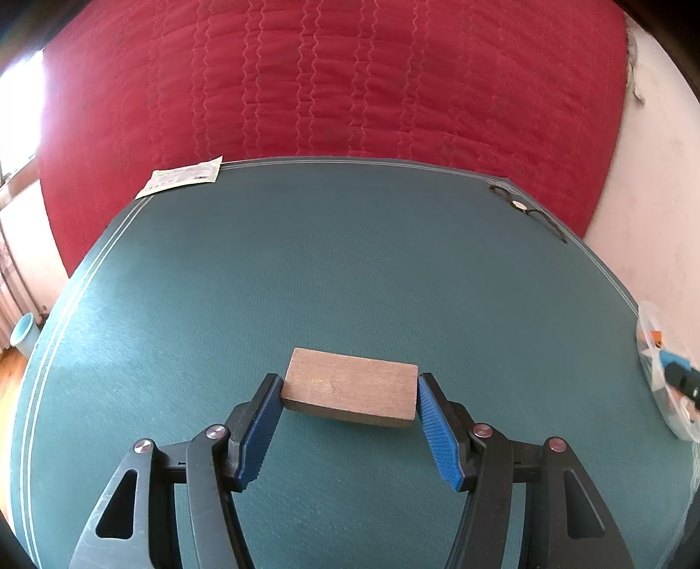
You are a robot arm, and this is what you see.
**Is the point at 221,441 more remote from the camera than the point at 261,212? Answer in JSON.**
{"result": false}

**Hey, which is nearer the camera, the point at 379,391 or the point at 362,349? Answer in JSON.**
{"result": "point at 379,391"}

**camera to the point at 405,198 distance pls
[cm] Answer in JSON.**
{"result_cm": 33.2}

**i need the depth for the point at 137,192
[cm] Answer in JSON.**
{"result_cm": 39.4}

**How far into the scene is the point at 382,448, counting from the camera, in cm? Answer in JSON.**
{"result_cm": 12.3}

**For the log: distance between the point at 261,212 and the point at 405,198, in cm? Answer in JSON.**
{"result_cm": 18.4}

